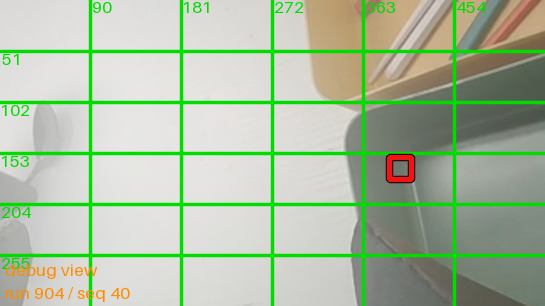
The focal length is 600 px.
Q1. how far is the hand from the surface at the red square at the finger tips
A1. roughly 0.168 m

